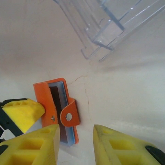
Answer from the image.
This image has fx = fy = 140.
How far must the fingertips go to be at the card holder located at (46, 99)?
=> 128 mm.
